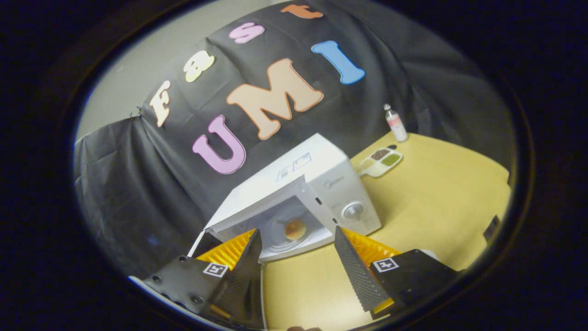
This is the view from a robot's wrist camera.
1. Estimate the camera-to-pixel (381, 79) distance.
0.527 metres.
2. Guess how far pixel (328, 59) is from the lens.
0.510 metres.
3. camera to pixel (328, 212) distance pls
0.297 metres.
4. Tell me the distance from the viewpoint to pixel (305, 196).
0.282 metres.
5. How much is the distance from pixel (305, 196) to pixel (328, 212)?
0.068 metres.
